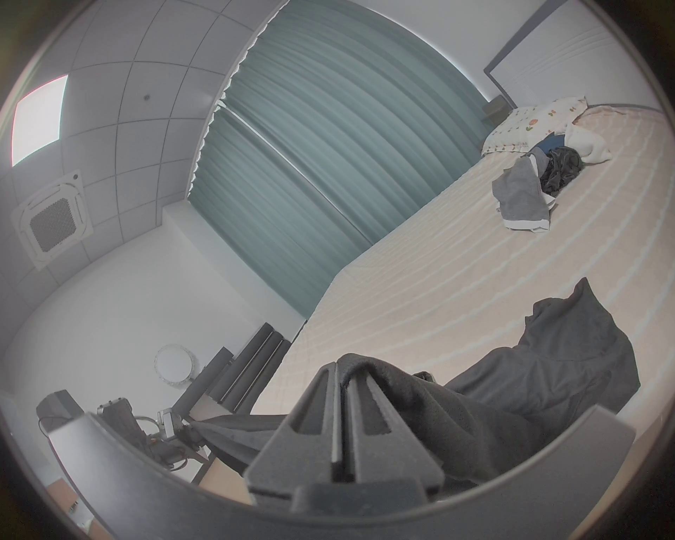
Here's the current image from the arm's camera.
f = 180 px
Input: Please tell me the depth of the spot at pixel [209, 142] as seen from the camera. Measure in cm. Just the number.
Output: 178.4
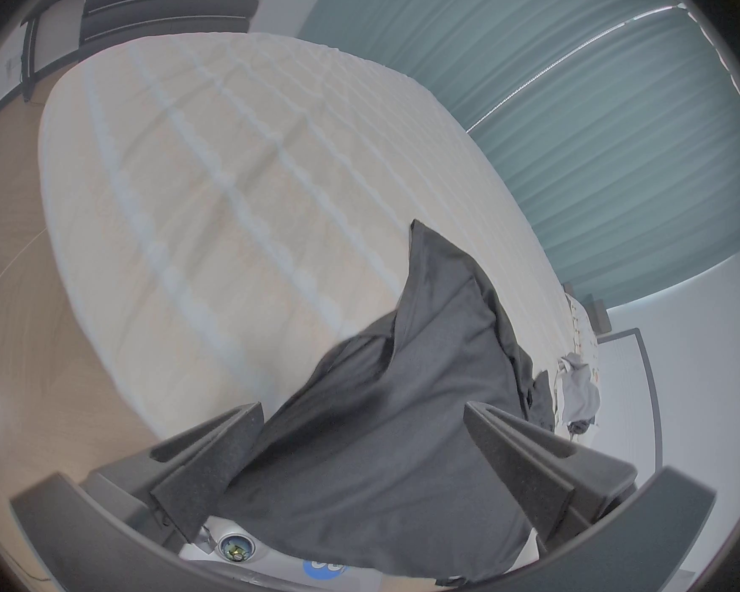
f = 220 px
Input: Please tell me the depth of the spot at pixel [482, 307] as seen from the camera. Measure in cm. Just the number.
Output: 30.1
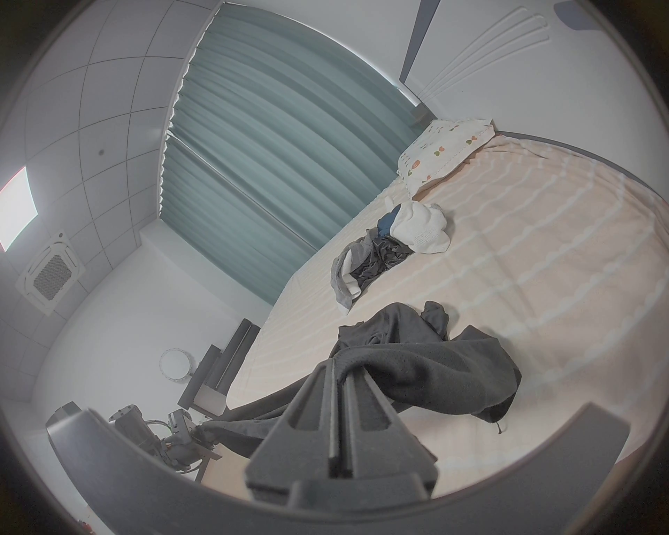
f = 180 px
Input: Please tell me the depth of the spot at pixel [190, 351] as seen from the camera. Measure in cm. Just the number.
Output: 217.7
